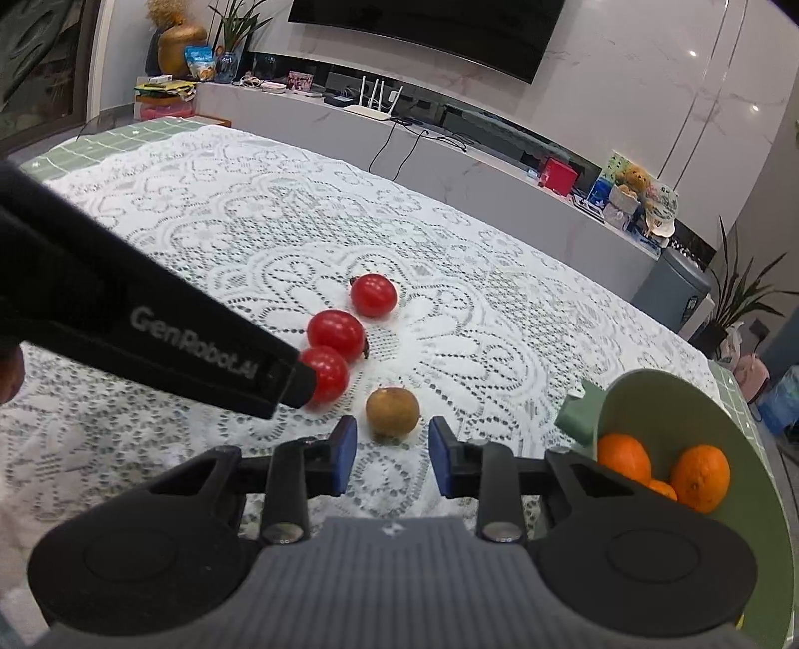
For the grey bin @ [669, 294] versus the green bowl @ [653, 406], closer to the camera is the green bowl.
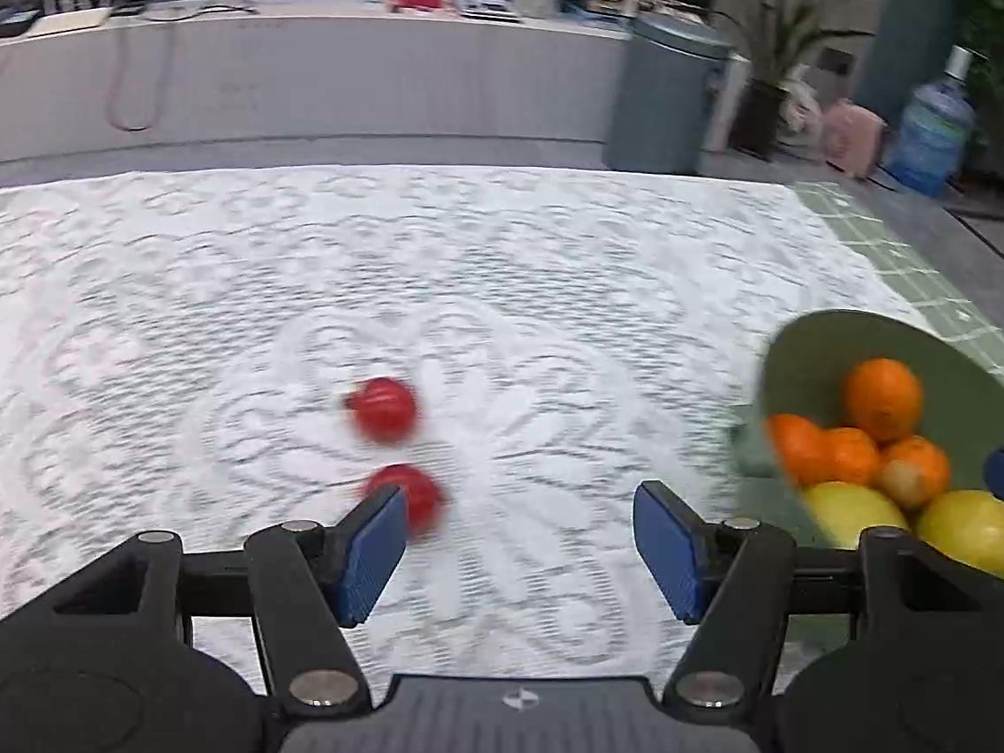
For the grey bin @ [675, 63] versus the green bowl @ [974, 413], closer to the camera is the green bowl.
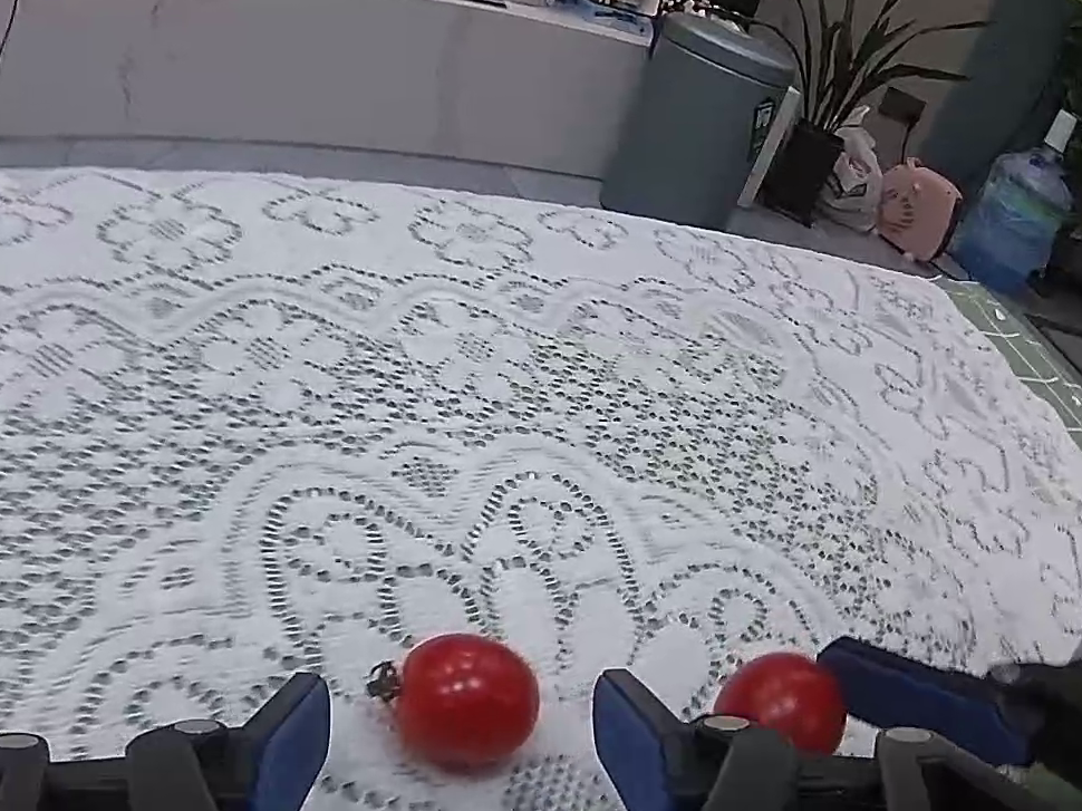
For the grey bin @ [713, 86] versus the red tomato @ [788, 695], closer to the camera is the red tomato.
